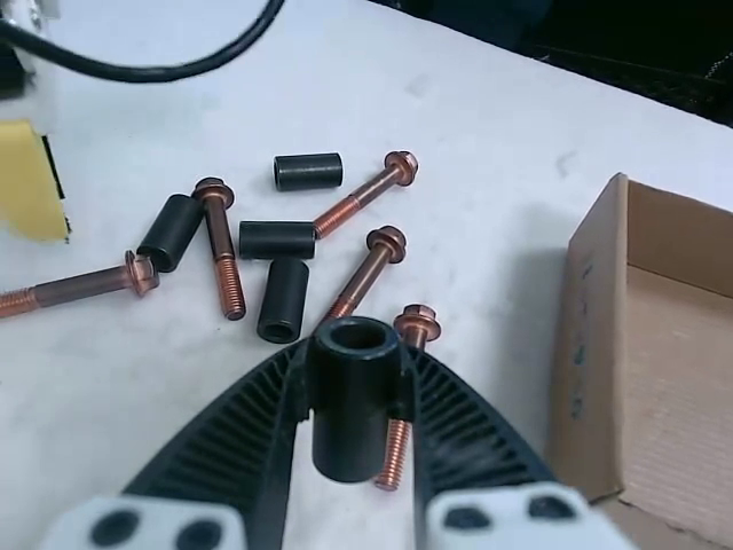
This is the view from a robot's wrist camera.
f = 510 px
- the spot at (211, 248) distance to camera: 9 inches
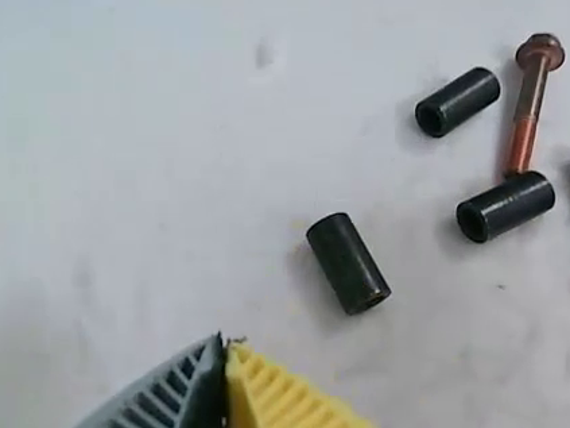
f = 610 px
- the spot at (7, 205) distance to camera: 9 inches
